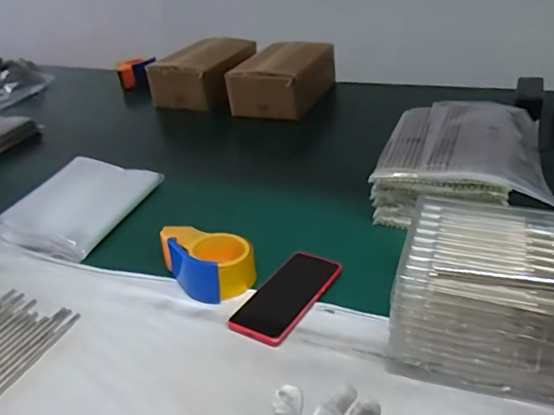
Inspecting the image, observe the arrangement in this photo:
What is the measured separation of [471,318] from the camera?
487 mm

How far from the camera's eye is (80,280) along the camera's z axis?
744 mm

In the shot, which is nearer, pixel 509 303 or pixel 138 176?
pixel 509 303

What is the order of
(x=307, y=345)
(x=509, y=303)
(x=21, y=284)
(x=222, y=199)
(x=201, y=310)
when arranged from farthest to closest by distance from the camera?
(x=222, y=199) → (x=21, y=284) → (x=201, y=310) → (x=307, y=345) → (x=509, y=303)

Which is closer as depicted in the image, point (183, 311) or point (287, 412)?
point (287, 412)

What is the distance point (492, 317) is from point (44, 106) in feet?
4.357

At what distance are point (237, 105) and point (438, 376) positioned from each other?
79.1cm

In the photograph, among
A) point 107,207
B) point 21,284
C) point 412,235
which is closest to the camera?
point 412,235

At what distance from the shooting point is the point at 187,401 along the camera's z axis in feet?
1.792

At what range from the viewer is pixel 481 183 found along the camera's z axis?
0.675 m

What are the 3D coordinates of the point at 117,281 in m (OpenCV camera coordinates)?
(-0.223, 0.104, 0.744)

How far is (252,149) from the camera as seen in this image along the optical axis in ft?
3.923

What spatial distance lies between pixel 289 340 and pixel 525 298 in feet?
0.870

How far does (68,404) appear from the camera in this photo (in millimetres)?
549

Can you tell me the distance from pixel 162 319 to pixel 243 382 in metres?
0.156

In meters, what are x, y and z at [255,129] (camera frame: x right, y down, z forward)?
(-0.049, -0.176, 1.183)

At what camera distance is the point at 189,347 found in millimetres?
608

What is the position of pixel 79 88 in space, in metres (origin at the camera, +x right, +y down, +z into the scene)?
(-0.549, -0.331, 1.485)

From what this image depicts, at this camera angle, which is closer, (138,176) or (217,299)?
(217,299)

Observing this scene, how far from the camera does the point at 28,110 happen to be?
1.410 metres

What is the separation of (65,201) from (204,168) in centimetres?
44.1

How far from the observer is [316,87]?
3.796 ft

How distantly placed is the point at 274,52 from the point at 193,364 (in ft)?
2.678
